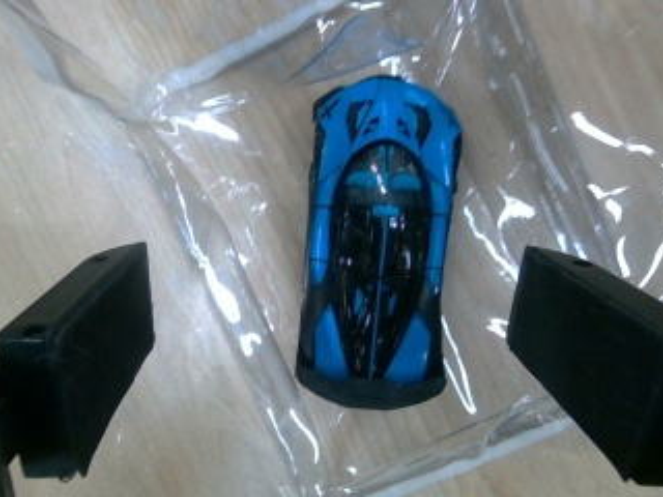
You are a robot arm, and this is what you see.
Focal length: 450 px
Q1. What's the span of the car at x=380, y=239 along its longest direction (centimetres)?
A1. 15.1

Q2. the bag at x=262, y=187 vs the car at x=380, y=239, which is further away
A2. bag

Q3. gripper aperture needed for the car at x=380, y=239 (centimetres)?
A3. 6.3

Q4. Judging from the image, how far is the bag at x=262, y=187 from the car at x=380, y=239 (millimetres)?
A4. 67

